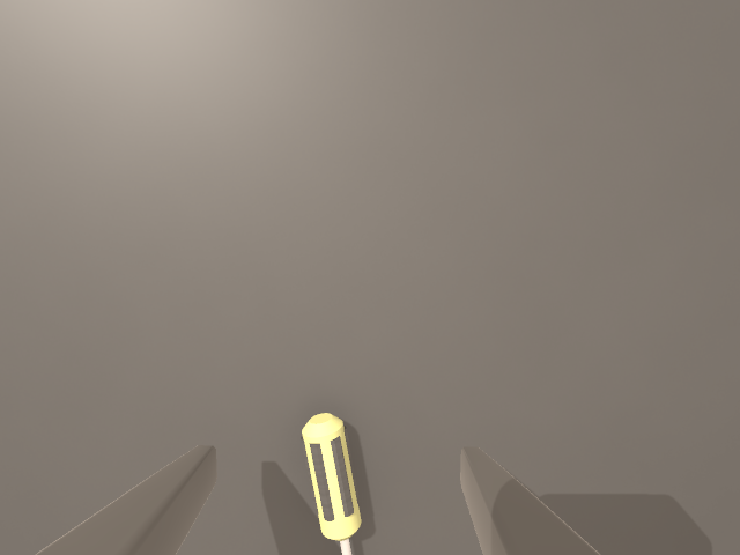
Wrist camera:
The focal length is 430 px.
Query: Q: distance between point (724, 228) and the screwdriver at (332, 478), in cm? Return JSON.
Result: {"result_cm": 15.7}
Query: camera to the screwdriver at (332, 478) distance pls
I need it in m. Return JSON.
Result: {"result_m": 0.137}
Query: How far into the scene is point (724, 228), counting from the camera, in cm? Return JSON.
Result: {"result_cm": 14.9}
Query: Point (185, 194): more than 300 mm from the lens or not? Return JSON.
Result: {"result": false}
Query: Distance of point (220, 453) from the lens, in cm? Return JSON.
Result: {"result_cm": 14.9}
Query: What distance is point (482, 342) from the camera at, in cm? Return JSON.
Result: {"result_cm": 14.9}
